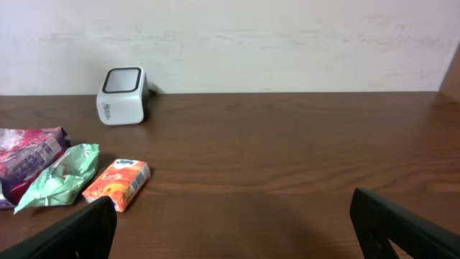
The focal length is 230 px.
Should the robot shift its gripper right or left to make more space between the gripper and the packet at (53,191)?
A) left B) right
B)

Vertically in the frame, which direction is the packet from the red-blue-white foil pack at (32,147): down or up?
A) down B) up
A)

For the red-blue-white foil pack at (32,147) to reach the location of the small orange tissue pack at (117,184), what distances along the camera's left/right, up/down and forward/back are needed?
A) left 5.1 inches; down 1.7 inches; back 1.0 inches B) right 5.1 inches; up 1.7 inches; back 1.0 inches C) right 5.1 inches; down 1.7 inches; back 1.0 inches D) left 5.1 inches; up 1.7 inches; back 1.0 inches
C)

